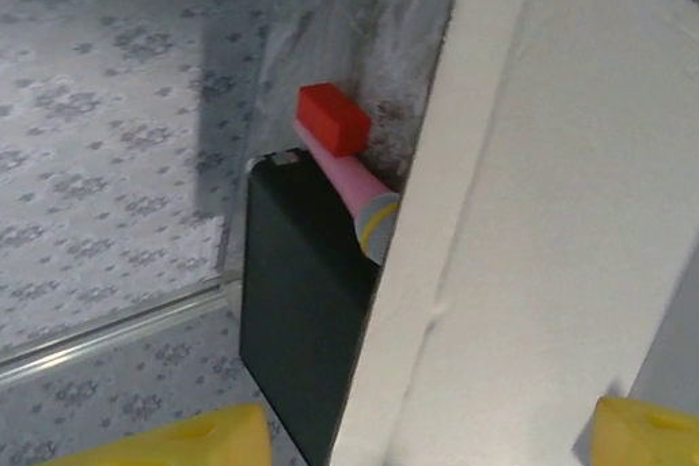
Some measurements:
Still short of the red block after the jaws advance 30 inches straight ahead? No.
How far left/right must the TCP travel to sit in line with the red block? Left 2.8 inches.
